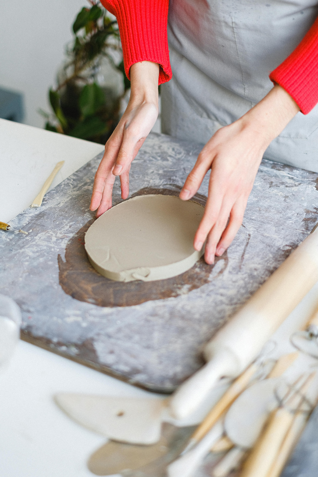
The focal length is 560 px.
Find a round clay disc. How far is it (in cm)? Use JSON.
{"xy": [145, 238], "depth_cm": 68.1}
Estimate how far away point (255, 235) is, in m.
0.711
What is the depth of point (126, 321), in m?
0.607
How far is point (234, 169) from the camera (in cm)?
63.1
